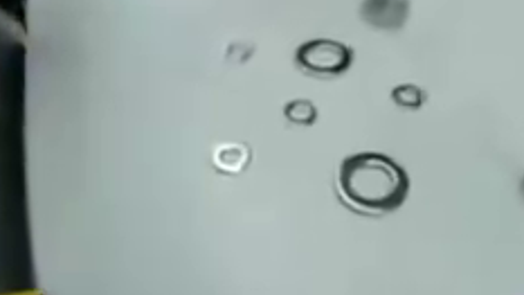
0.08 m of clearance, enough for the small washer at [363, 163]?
Yes
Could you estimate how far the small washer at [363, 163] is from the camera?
23.5 cm
